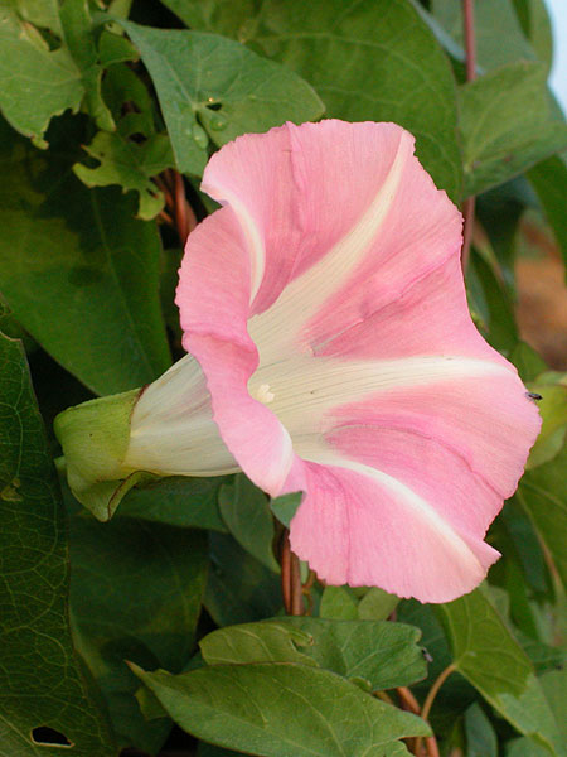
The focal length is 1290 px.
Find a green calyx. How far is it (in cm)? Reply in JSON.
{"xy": [98, 451], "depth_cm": 14.4}
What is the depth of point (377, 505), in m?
0.138
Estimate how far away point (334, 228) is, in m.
0.147
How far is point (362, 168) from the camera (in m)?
0.147
